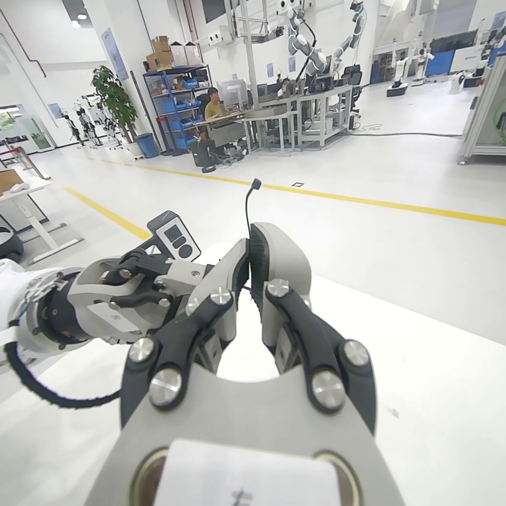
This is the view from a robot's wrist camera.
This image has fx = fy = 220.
Pushed sideways the long way to the frame's border, which border does the potted plant hit, left or right?
Answer:
Right.
If the left and right halves of the photo were swapped, would the potted plant end up in the left half?
Answer:
No.
